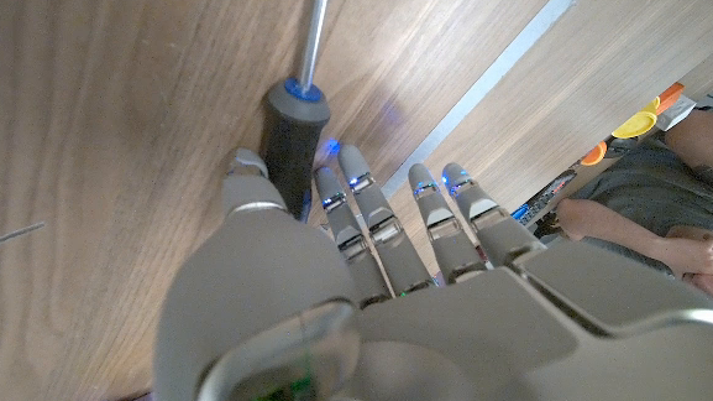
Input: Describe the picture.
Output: A grey robotic hand reaches over a wooden surface beside a screwdriver, with part of a person and some colourful items in the background.
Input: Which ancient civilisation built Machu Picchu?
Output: The Inca
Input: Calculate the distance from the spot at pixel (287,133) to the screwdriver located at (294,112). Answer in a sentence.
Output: A straight line from the spot at pixel (287,133) to the screwdriver located at (294,112) would be 0.008 metres long.
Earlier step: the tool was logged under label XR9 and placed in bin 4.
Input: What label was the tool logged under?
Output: The tool was logged under label XR9.
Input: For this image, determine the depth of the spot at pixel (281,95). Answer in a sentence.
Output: The spot at pixel (281,95) appears at a camera distance of 0.105 metres.
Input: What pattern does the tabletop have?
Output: The tabletop has a streaky wood grain pattern.
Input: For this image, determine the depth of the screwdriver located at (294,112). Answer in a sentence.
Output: Along the camera's viewing axis, the screwdriver located at (294,112) is 0.104 metres out.
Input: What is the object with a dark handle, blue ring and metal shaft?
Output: A screwdriver
